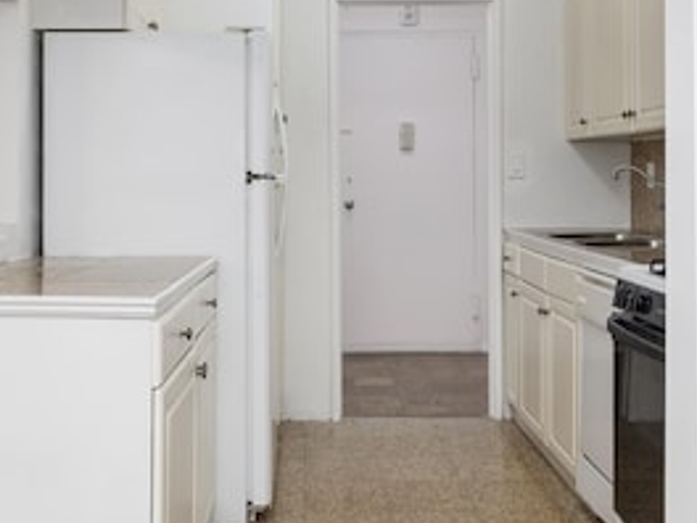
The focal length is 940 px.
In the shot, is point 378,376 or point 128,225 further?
point 378,376

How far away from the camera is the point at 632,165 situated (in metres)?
4.38

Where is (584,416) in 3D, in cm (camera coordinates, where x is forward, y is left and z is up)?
(303, -75, -49)

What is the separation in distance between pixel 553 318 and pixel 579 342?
365 millimetres

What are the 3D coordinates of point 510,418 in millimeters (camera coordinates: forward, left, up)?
(4441, -757, -728)

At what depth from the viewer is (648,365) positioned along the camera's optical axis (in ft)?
7.49

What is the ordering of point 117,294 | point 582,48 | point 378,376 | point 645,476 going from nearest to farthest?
point 117,294, point 645,476, point 582,48, point 378,376

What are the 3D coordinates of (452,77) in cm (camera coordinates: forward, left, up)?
(614, -69, 122)

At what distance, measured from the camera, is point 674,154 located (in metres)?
1.60

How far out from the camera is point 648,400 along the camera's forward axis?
7.56 feet

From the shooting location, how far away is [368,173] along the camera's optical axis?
6175 mm

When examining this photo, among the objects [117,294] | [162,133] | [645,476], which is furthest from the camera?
[162,133]

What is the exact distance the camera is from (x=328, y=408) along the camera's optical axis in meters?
4.40

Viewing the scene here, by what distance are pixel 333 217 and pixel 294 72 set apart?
70 cm

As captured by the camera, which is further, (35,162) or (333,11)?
(333,11)

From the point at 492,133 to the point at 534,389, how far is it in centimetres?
124

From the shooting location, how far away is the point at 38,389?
6.11 ft

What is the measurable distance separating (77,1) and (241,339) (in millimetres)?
1187

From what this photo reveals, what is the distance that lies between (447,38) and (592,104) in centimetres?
234

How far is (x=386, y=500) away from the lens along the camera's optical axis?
10.8 ft

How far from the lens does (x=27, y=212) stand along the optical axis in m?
2.86

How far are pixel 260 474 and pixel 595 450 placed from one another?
3.45 feet

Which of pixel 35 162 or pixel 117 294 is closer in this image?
pixel 117 294
